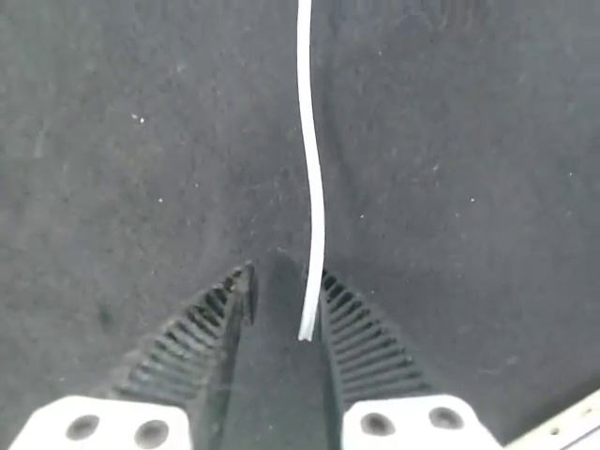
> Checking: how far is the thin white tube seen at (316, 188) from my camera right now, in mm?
The thin white tube seen at (316, 188) sits about 131mm away.
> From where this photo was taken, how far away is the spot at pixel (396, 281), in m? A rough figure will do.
It's about 0.14m away.
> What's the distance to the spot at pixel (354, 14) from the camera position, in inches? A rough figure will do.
5in.
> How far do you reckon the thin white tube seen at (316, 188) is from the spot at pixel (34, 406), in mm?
Approximately 108mm.
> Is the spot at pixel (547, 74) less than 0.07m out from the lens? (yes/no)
No
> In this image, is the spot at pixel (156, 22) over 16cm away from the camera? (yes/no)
No
